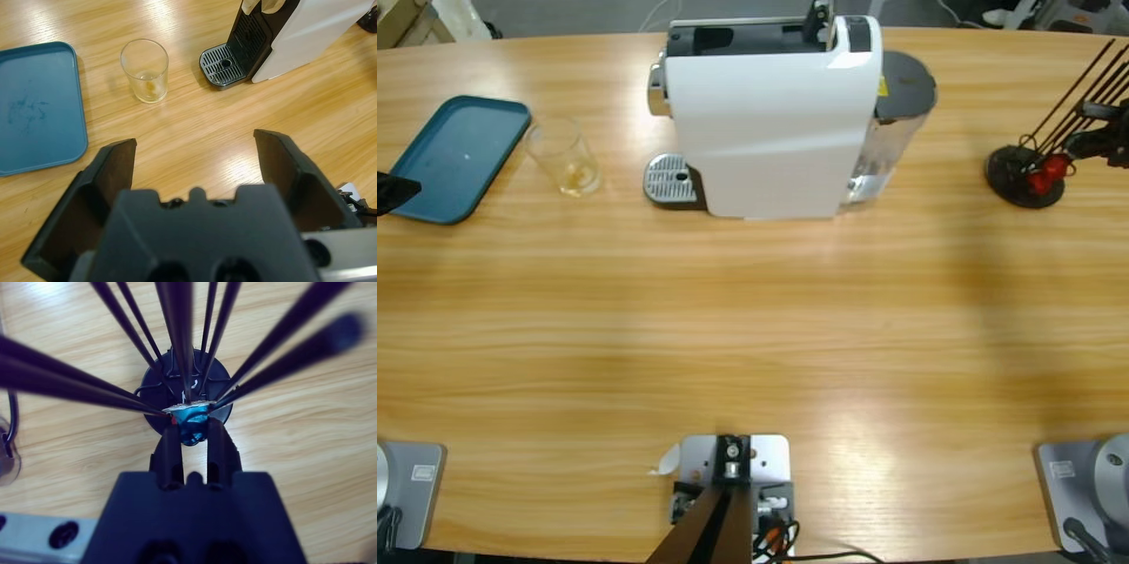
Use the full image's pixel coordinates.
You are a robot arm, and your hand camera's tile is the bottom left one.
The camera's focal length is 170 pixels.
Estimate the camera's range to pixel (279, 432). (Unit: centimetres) Roughly 22.0 cm.
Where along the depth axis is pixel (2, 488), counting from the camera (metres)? Roughly 0.212 m.
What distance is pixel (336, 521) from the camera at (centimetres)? Roughly 22.9 cm.
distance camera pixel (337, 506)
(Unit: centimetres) Roughly 22.8 cm.
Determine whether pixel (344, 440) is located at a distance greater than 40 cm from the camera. No.
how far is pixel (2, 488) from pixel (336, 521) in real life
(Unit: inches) Roughly 17.2 in.
